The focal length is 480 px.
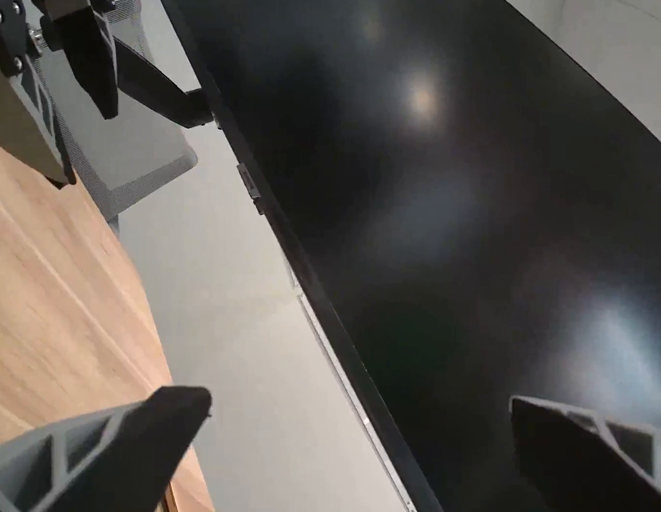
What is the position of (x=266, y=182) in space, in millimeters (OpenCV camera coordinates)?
(-59, -68, 434)

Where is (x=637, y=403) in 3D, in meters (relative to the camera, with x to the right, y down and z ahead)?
(0.218, 0.104, 0.304)

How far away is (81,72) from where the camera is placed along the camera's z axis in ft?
0.89

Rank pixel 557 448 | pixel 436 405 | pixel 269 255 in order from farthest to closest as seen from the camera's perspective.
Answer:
pixel 269 255 > pixel 436 405 > pixel 557 448

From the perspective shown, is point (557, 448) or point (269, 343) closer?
point (557, 448)

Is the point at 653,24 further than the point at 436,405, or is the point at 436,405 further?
the point at 653,24

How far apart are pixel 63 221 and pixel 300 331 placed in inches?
95.99

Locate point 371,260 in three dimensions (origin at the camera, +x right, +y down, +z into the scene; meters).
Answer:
(0.033, 0.002, 0.385)

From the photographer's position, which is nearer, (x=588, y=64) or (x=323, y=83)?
(x=323, y=83)

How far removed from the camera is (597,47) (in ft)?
7.93

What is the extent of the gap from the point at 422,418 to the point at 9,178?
1.429 ft

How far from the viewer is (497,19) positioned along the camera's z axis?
511 millimetres

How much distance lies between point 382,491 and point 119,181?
195.4 centimetres

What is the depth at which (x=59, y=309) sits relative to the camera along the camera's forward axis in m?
0.44

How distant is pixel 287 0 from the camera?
565mm

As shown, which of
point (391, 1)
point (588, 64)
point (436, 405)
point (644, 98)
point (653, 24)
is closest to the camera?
point (436, 405)

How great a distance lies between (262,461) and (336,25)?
236.7 cm

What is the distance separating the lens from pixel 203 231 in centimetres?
271.0

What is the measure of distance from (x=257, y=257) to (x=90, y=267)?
249.7cm

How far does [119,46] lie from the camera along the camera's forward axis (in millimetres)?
563

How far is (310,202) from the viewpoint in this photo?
1.376ft

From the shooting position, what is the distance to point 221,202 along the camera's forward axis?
102.96 inches

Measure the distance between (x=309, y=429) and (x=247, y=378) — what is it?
0.48 m
